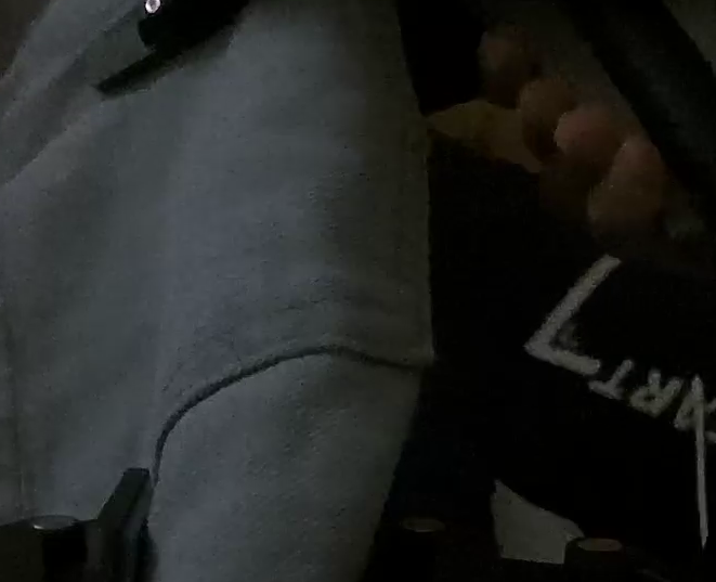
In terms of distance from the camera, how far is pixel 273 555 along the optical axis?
9.5cm

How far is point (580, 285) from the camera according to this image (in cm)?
52.7

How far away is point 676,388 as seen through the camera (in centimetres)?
43.2

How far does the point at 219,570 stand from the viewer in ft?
0.309
